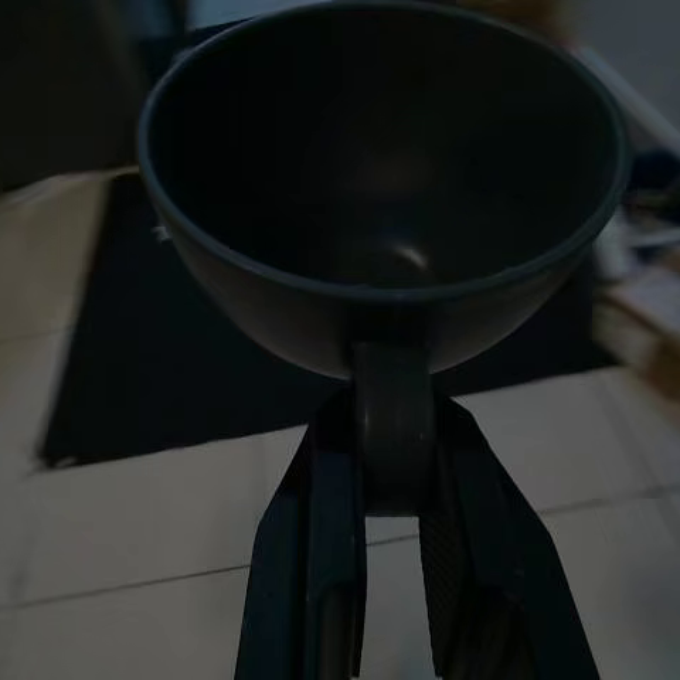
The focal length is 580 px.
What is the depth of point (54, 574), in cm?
80.1
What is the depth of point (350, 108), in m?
0.149
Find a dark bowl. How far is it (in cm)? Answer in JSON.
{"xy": [384, 173], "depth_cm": 16.0}
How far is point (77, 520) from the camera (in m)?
0.843
